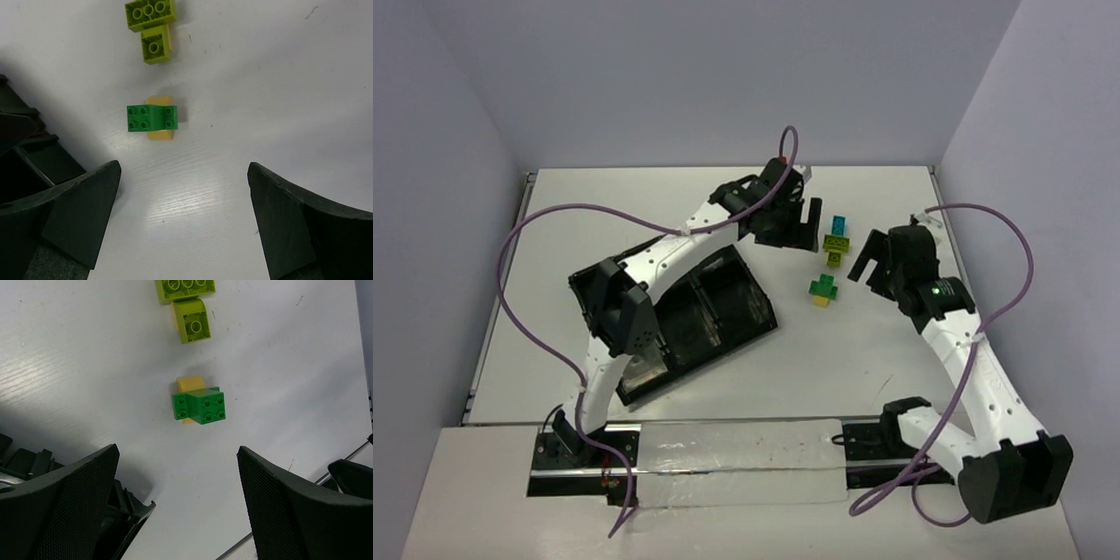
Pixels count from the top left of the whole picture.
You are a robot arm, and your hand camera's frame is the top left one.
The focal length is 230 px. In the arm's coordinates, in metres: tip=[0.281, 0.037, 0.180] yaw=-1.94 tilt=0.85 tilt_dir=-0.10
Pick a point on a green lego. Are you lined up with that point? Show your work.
Green lego: at (152, 119)
Spot straight below the gripper: (225, 145)
Offset right in the picture ~ -0.075 m
Offset up in the picture ~ 0.034 m
Picture right, in the arm's axes = (cos(yaw), sin(yaw)) = (cos(-1.94), sin(-1.94)) = (-0.361, -0.933)
Picture up, in the arm's axes = (-sin(yaw), cos(yaw)) = (0.933, -0.361)
Move = offset right * picture right + offset up * picture up = -0.075 * (-0.361, -0.933) + 0.034 * (0.933, -0.361) = (0.059, 0.058) m
New position = tip + move = (0.281, 0.037) + (0.059, 0.058) = (0.340, 0.095) m
Length of the move = sqrt(0.059**2 + 0.058**2) = 0.083 m
Lined up (within 0.02 m)? 0.083 >= 0.02, so no
